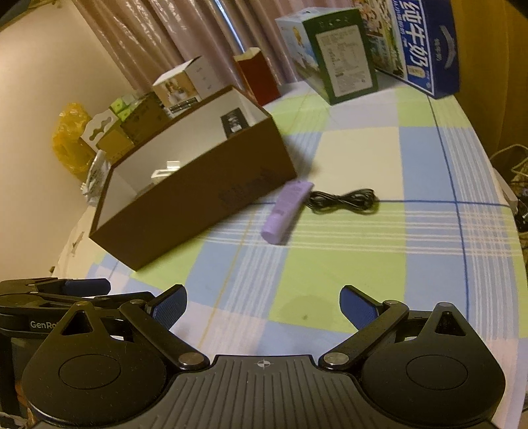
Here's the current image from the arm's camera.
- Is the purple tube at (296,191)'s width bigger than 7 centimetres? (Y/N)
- N
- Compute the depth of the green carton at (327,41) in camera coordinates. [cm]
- It's 36.2 centimetres away.
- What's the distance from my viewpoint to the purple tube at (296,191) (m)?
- That's 0.354 metres.
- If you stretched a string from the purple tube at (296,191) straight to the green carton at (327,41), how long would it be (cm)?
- Straight line: 31.5 centimetres.
